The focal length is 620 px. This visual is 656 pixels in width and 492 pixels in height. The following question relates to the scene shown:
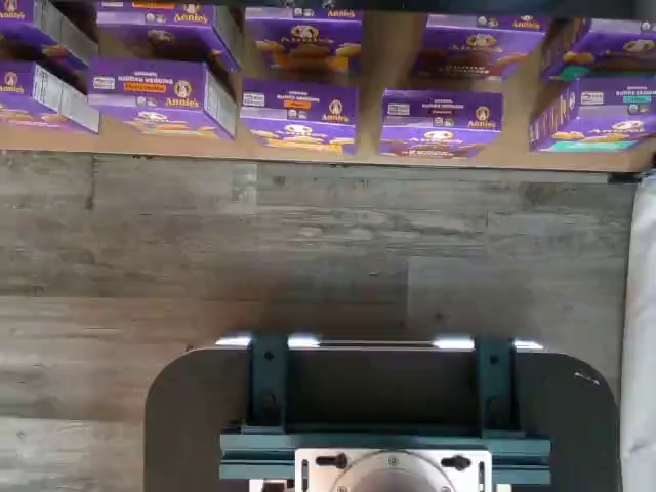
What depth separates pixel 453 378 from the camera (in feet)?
2.23

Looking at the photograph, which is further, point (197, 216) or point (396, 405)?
point (197, 216)

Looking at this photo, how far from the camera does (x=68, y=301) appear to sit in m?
1.02

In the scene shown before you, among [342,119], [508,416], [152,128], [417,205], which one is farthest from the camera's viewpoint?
[417,205]

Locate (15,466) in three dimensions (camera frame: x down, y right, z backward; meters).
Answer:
(0.344, -0.526, -1.019)

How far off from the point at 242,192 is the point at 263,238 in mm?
83

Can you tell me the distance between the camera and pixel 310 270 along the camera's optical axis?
100.8 centimetres

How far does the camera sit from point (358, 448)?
0.60m

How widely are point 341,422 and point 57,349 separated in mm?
576

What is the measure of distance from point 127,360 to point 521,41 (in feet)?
2.48

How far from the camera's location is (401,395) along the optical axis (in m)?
0.68

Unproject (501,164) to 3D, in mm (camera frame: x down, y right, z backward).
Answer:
(-140, 249, -935)

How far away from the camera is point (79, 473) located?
1014mm

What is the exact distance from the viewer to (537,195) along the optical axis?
1.00m

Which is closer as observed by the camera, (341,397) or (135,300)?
(341,397)

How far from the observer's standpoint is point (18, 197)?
3.359 ft

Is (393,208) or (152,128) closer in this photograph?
(152,128)

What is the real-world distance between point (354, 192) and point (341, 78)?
0.591 feet

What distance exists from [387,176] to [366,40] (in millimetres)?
211

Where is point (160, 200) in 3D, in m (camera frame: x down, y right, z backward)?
(-0.093, -0.289, -1.016)

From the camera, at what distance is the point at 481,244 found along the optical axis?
1002 mm

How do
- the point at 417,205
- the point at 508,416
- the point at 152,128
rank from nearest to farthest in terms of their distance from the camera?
the point at 508,416 → the point at 152,128 → the point at 417,205

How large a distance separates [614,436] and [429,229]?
438 millimetres
